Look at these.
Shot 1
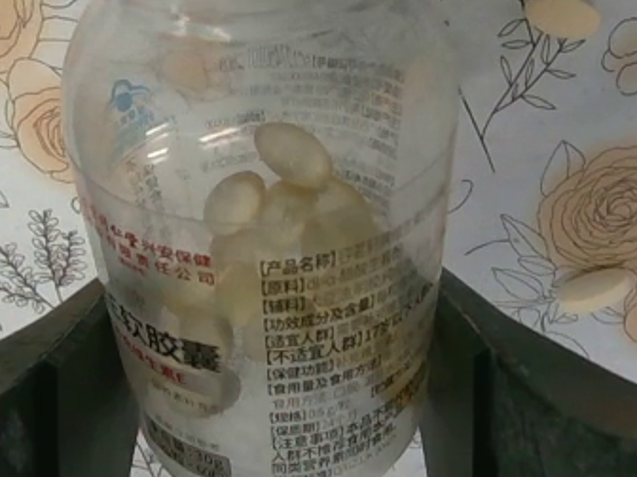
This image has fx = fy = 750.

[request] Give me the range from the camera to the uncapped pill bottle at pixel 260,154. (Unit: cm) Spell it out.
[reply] eight centimetres
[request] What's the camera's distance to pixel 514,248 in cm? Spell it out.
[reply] twenty centimetres
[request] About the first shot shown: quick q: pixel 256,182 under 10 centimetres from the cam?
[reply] yes
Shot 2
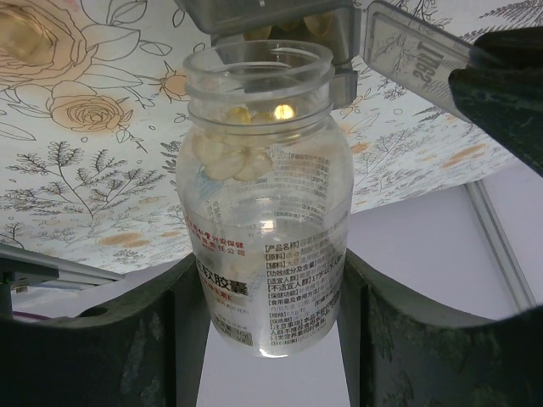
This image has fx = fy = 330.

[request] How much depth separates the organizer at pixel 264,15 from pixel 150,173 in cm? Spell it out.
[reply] twelve centimetres
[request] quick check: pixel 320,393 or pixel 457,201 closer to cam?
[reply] pixel 320,393
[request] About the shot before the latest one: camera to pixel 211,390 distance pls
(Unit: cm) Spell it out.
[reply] ten centimetres
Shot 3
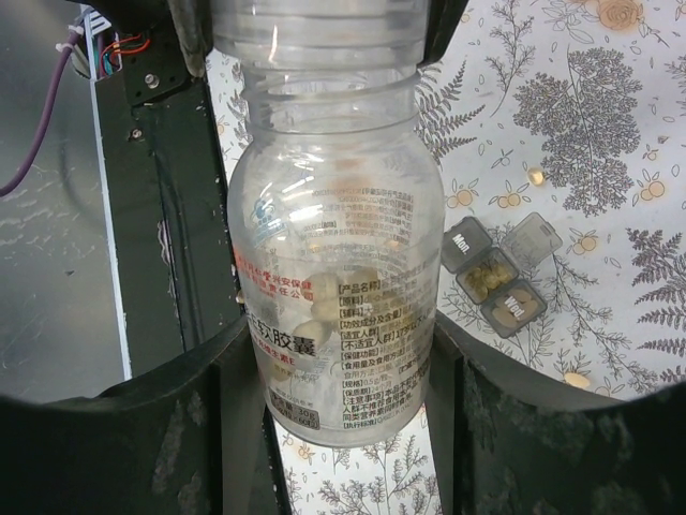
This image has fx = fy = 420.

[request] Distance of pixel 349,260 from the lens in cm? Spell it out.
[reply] eight centimetres
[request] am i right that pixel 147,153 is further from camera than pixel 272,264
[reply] yes
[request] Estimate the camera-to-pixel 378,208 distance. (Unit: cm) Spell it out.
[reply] eight centimetres
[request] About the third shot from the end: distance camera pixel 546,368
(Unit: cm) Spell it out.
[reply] nine centimetres
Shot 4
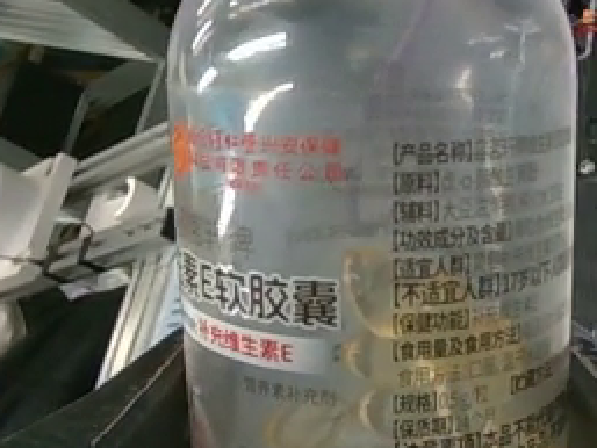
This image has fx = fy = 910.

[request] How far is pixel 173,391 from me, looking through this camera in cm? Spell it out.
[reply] eleven centimetres
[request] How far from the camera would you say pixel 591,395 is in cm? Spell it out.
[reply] eleven centimetres
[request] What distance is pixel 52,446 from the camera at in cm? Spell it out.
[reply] nine centimetres
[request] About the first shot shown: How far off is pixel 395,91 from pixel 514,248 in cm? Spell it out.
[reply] thirteen centimetres
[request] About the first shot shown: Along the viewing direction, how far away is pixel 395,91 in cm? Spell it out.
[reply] eight centimetres
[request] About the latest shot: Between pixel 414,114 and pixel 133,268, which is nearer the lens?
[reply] pixel 414,114
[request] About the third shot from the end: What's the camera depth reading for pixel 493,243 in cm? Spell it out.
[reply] sixty-nine centimetres
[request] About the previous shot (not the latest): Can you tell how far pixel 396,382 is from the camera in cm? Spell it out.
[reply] ten centimetres
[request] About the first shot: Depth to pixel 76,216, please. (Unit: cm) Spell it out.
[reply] nineteen centimetres
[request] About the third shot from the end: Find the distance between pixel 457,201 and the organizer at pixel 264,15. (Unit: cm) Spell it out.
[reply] seventy-four centimetres
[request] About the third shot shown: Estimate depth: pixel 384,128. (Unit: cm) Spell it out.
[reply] eight centimetres
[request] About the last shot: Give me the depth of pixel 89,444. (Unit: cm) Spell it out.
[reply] nine centimetres
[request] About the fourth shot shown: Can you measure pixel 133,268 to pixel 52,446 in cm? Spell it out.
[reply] eighty-two centimetres
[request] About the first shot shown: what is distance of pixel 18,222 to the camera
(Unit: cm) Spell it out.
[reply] nineteen centimetres
